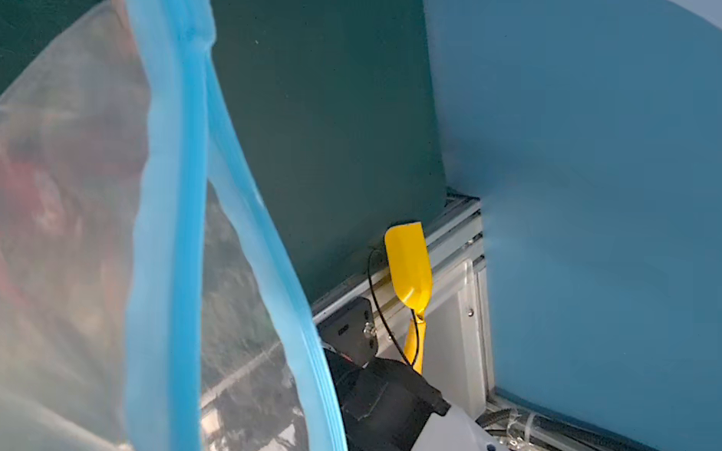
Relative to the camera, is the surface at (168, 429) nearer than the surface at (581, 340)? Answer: Yes.
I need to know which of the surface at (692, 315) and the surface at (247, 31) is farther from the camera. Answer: surface at (692, 315)
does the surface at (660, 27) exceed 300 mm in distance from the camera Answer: Yes.
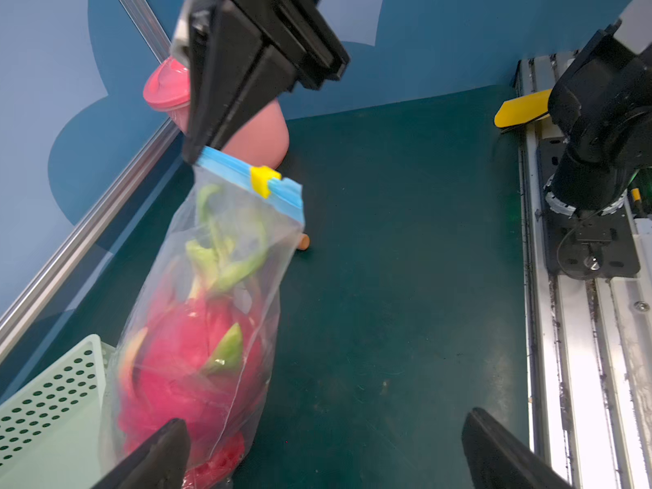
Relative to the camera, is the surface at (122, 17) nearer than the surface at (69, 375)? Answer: No.
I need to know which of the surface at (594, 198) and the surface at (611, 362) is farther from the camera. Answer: surface at (594, 198)
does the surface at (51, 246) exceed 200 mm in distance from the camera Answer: Yes.
